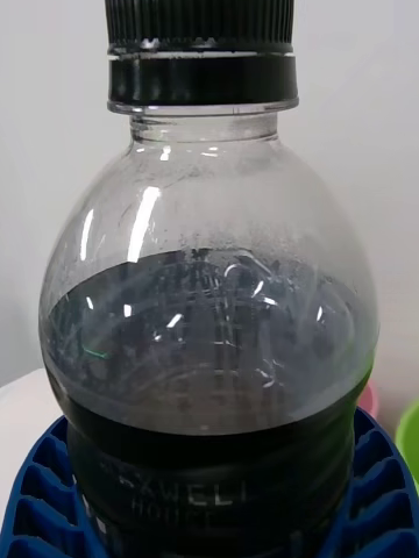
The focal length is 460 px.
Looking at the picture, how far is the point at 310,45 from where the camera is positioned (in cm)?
36.3

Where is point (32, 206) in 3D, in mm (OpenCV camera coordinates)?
(-324, -133, 828)

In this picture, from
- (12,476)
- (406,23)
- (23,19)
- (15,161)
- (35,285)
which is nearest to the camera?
(406,23)

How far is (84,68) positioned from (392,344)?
1.638 ft

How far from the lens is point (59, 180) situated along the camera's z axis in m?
0.729

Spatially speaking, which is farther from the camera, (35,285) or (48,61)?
(35,285)

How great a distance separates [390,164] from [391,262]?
83 mm

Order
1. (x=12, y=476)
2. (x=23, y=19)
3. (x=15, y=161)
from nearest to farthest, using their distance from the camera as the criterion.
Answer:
(x=23, y=19)
(x=12, y=476)
(x=15, y=161)

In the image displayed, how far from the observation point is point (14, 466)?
73.0 cm

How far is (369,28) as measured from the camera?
328mm

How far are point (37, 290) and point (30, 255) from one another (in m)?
0.080

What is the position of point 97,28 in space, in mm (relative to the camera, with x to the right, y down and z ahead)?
(-136, -305, 540)

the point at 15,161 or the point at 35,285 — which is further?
the point at 35,285

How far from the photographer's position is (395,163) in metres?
0.354

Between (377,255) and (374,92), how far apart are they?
13.4 cm

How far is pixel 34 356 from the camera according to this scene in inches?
43.37

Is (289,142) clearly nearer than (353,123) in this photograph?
No

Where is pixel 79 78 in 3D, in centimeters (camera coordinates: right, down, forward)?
(-17.4, -26.9, 59.8)

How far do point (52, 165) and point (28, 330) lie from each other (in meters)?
0.481

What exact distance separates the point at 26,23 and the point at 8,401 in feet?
2.346

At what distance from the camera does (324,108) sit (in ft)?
1.237

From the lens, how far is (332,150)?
38.6cm

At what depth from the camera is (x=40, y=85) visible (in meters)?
0.668
